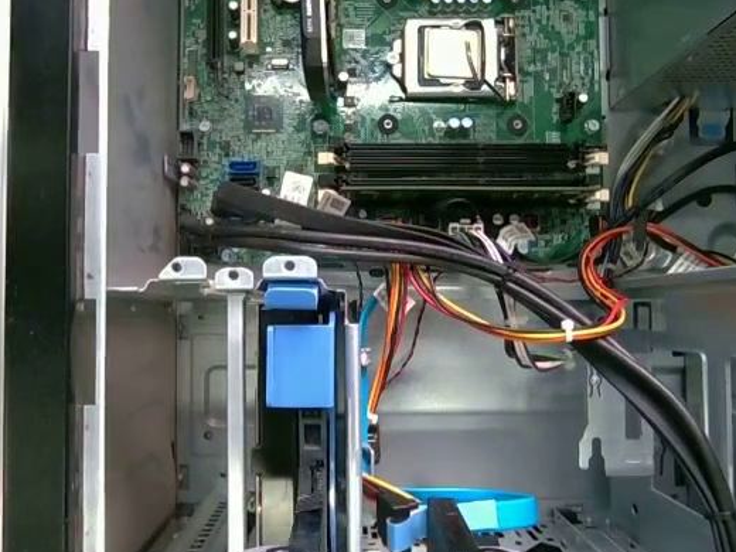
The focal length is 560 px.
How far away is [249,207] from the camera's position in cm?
25.7

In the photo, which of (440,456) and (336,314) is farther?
(440,456)

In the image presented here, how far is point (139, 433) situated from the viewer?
254mm

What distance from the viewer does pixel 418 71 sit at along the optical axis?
325 mm

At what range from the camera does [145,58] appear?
26.7 centimetres

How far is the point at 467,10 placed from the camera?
332 millimetres

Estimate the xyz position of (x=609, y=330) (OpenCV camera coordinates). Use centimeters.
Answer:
(10.2, 2.3, 24.0)

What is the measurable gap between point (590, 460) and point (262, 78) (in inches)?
10.75

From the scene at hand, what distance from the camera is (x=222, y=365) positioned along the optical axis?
0.33 metres

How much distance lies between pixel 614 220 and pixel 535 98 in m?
0.08

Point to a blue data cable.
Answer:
(480, 514)

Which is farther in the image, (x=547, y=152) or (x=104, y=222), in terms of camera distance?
(x=547, y=152)

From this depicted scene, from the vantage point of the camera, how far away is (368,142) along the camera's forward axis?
1.062 ft

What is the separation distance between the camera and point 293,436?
7.03 inches

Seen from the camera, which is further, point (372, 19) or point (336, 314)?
point (372, 19)

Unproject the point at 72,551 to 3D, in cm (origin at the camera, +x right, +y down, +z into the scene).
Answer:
(-8.6, 8.1, 15.6)

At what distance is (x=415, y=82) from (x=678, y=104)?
147 millimetres

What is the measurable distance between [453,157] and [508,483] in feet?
0.64
